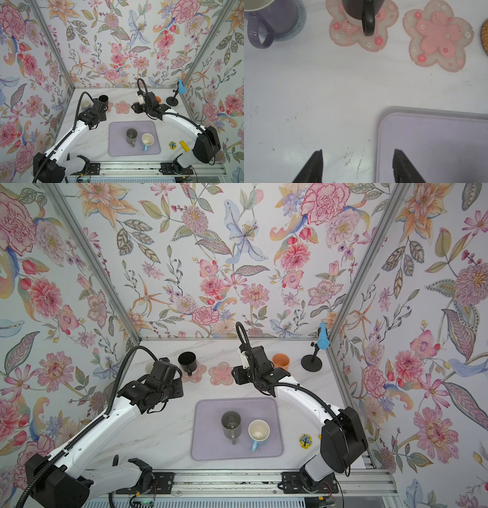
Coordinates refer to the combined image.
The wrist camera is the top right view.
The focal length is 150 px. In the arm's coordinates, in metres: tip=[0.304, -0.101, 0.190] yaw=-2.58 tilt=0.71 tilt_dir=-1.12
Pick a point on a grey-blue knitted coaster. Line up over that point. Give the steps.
Grey-blue knitted coaster: pixel (298, 22)
Going straight down, the gripper lands at: (350, 129)
Error right in the image ≈ -0.102 m
Error up in the image ≈ 0.188 m
Image right, in the arm's axes = (cos(yaw), sin(yaw)) = (cos(-2.58), sin(-2.58)) = (-0.846, -0.533)
Image up, in the arm's axes = (-sin(yaw), cos(yaw)) = (0.533, -0.846)
Move = error right * image right + error up * image up = -0.102 * (-0.846, -0.533) + 0.188 * (0.533, -0.846) = (0.186, -0.105) m
Goal = tip + move = (0.304, -0.101) + (0.186, -0.105) = (0.490, -0.206) m
Distance to move = sqrt(0.186^2 + (-0.105)^2) = 0.214 m
Lined up already (within 0.02 m)? 0.214 >= 0.02, so no
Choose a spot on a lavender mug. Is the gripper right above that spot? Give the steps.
Lavender mug: pixel (276, 6)
Going straight down, the gripper lands at: (350, 129)
Error right in the image ≈ -0.109 m
Error up in the image ≈ 0.167 m
Image right, in the arm's axes = (cos(yaw), sin(yaw)) = (cos(-2.58), sin(-2.58)) = (-0.846, -0.533)
Image up, in the arm's axes = (-sin(yaw), cos(yaw)) = (0.533, -0.846)
Move = error right * image right + error up * image up = -0.109 * (-0.846, -0.533) + 0.167 * (0.533, -0.846) = (0.181, -0.083) m
Goal = tip + move = (0.304, -0.101) + (0.181, -0.083) = (0.485, -0.184) m
Distance to move = sqrt(0.181^2 + (-0.083)^2) = 0.199 m
Lined up (within 0.02 m)? 0.199 >= 0.02, so no
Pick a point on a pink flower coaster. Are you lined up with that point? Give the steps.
Pink flower coaster: pixel (339, 35)
Going straight down, the gripper lands at: (350, 129)
Error right in the image ≈ -0.022 m
Error up in the image ≈ 0.168 m
Image right, in the arm's axes = (cos(yaw), sin(yaw)) = (cos(-2.58), sin(-2.58)) = (-0.846, -0.533)
Image up, in the arm's axes = (-sin(yaw), cos(yaw)) = (0.533, -0.846)
Move = error right * image right + error up * image up = -0.022 * (-0.846, -0.533) + 0.168 * (0.533, -0.846) = (0.108, -0.130) m
Goal = tip + move = (0.304, -0.101) + (0.108, -0.130) = (0.412, -0.231) m
Distance to move = sqrt(0.108^2 + (-0.130)^2) = 0.169 m
Lined up (within 0.02 m)? 0.169 >= 0.02, so no
